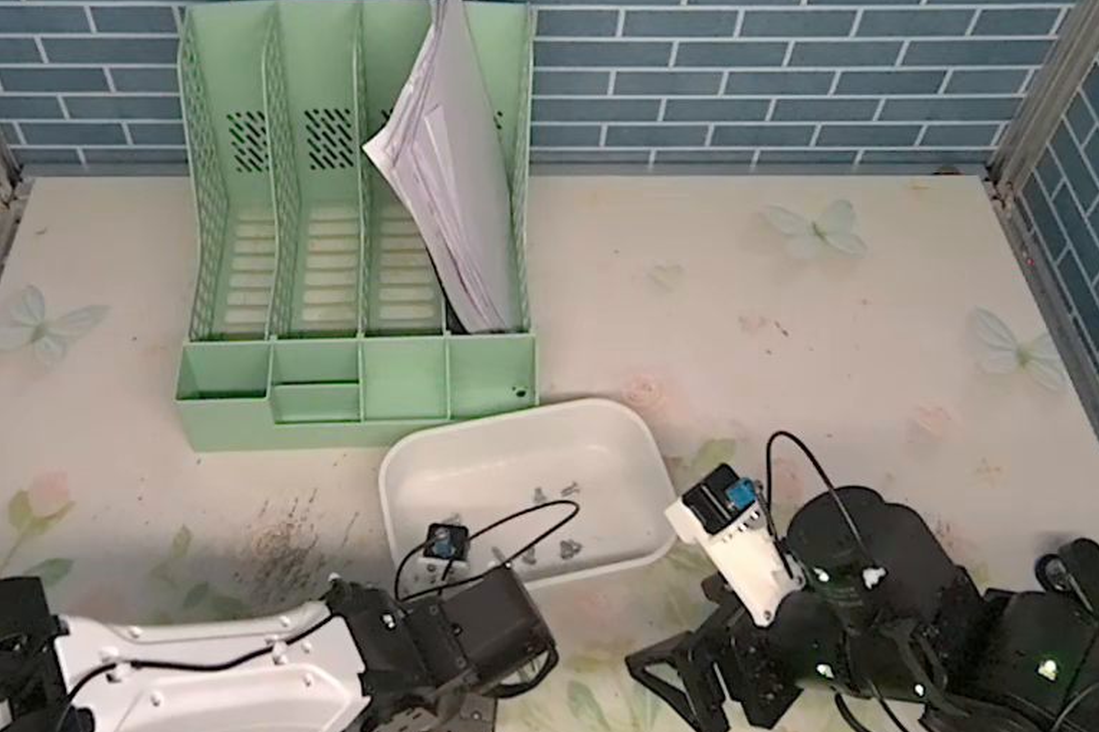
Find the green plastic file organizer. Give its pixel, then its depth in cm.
(314, 308), 110.4 cm
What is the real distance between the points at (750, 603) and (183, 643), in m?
0.339
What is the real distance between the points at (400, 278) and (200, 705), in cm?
66.1
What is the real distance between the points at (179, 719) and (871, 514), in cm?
36.7
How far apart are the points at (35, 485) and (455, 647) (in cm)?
51.2
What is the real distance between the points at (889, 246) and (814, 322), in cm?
14.8
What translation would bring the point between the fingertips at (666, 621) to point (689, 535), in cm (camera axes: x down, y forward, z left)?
-7.8, -6.9, -0.2
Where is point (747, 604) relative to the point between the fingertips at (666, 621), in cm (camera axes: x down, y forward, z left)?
-4.2, -9.2, -3.2
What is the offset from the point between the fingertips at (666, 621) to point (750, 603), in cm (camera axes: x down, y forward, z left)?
-4.2, -9.2, -3.4
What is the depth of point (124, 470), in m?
0.984
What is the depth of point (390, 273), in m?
1.131
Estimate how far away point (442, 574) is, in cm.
77.9
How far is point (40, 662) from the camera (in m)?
0.471
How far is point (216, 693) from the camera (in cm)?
50.7
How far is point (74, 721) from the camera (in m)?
0.441
